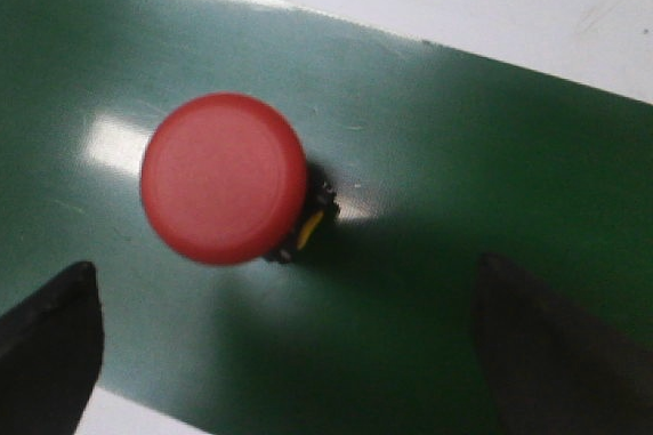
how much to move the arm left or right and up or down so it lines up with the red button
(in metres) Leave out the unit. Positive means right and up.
[-0.015, 0.029]
